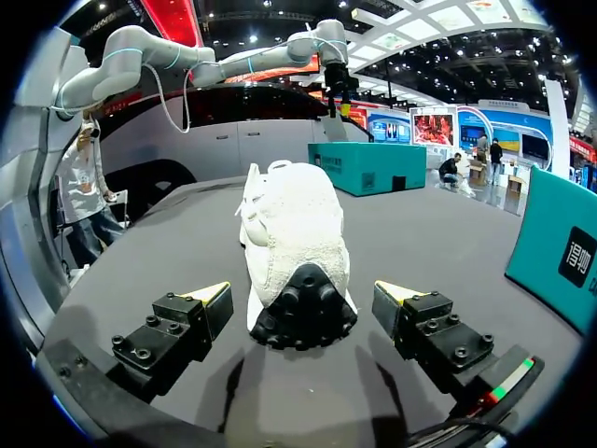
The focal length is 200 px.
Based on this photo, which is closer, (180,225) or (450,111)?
(180,225)

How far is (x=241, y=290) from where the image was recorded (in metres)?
0.193

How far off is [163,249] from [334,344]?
30.2 cm

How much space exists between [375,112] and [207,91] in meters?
5.433

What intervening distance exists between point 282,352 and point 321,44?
0.757 m

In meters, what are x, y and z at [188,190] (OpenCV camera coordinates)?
(-0.492, -0.103, 0.752)

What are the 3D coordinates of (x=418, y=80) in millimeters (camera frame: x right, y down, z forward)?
(4014, -4663, 4843)

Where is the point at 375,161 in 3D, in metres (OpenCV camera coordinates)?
(0.190, -0.139, 0.484)

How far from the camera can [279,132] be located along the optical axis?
2508mm

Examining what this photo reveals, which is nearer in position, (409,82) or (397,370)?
(397,370)

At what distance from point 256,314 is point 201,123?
2.699 metres

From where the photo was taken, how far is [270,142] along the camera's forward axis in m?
2.507

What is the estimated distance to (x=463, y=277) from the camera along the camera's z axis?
0.170m

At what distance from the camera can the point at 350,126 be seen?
109.65 inches

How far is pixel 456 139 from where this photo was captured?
4463 mm

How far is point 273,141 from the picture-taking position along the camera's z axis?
252.2 cm

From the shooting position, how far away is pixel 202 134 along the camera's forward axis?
7.103 feet

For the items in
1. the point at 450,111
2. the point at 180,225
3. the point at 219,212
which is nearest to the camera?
the point at 180,225

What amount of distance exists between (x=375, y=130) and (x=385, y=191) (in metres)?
6.335

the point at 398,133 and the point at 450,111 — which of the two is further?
the point at 398,133

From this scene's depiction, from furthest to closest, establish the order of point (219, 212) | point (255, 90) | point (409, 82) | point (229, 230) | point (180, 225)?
1. point (409, 82)
2. point (255, 90)
3. point (219, 212)
4. point (180, 225)
5. point (229, 230)

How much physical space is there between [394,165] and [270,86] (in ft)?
8.171

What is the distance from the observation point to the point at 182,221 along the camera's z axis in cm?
39.9
